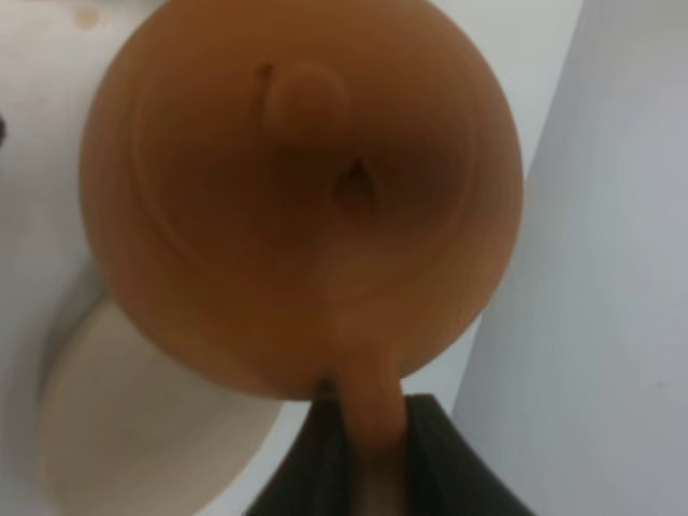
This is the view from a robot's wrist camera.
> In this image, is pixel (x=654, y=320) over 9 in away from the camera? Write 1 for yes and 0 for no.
1
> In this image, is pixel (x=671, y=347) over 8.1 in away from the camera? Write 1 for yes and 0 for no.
1
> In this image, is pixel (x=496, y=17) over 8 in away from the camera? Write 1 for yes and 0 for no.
1
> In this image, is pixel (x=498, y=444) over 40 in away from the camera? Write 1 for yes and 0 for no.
0
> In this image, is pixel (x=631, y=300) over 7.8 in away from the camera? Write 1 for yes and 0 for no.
1
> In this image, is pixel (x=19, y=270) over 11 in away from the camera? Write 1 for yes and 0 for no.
0
